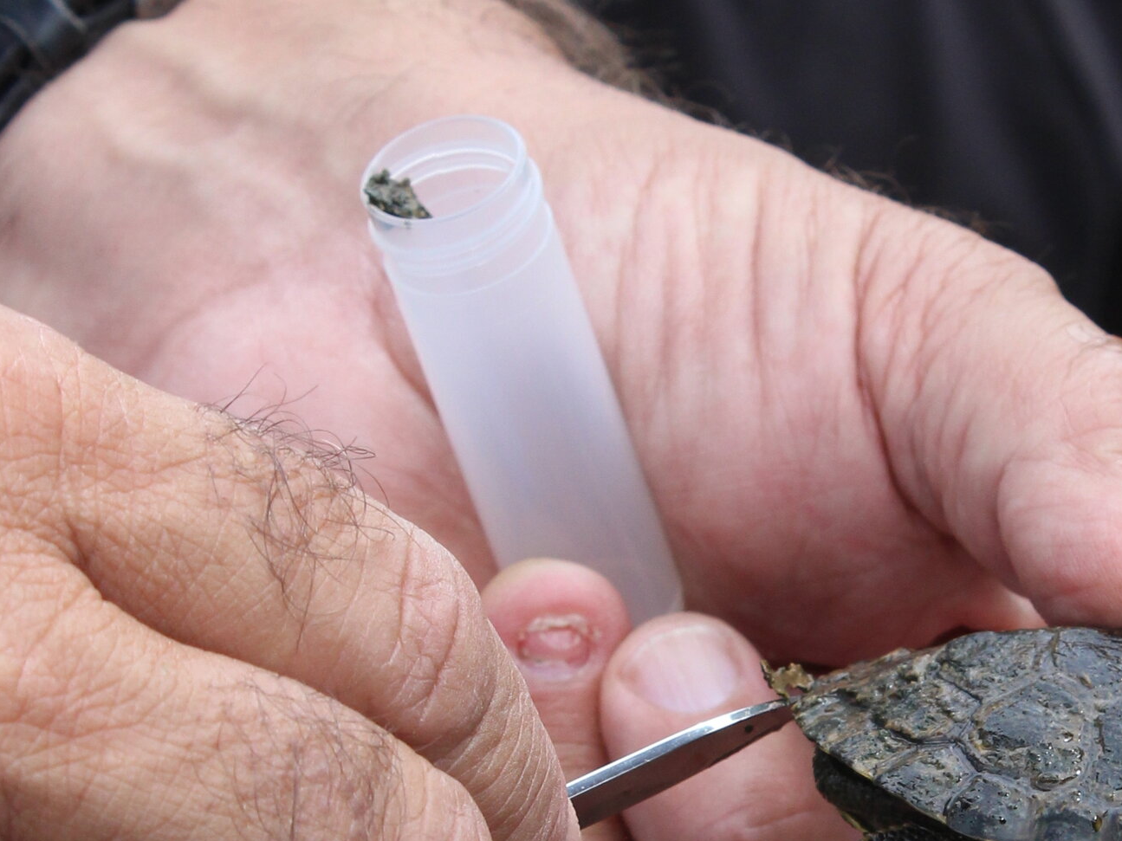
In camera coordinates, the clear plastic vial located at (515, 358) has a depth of 349 mm.
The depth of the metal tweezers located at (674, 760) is 344 mm.
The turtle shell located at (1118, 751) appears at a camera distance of 347 mm.
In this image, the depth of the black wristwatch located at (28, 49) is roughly 354 mm.
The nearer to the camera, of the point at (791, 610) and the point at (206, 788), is the point at (206, 788).
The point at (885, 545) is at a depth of 368 mm.
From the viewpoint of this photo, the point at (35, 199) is 356 mm away.
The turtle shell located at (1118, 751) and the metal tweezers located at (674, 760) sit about 46 mm from each other.
